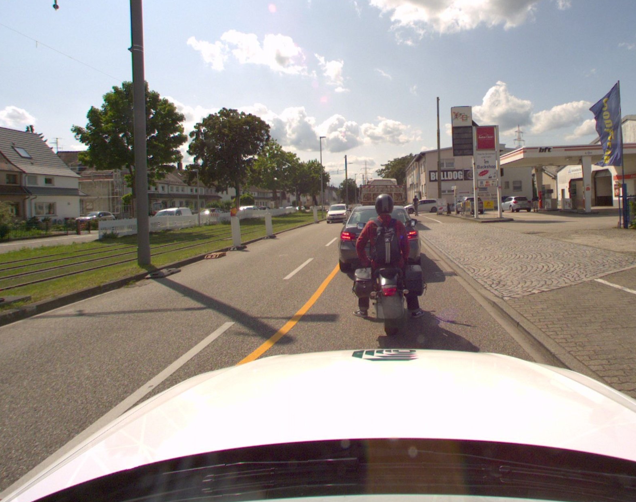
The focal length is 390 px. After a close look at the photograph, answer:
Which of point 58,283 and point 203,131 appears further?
point 203,131

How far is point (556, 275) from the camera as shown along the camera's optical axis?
682 cm

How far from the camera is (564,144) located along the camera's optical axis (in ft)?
82.3

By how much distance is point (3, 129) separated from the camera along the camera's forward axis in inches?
1721

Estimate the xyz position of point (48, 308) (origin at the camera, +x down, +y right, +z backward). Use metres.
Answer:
(0.88, -4.39, -7.53)

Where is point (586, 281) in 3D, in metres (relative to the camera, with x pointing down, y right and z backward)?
(0.54, 4.51, -6.05)

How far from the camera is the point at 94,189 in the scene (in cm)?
5265

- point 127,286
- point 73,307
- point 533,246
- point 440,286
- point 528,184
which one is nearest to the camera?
point 440,286

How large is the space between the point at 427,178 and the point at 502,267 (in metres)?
41.6

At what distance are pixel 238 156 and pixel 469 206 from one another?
23.1 metres

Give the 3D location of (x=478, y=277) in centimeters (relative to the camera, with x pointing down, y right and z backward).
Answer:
(52, 314, -731)

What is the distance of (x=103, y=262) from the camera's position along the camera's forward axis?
13604 millimetres

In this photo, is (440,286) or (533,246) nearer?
(440,286)

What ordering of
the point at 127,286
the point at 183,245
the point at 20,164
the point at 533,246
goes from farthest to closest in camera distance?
1. the point at 20,164
2. the point at 183,245
3. the point at 533,246
4. the point at 127,286

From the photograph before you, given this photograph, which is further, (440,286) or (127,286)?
(127,286)

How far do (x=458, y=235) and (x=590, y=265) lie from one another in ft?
26.6

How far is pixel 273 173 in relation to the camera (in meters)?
57.3

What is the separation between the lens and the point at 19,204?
133 ft

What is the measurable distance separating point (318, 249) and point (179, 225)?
67.0 ft

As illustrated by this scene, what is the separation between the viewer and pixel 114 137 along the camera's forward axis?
24.3m

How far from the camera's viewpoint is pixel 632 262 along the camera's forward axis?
720 centimetres

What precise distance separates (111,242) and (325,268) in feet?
52.5

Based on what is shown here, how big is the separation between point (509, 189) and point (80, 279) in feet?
188
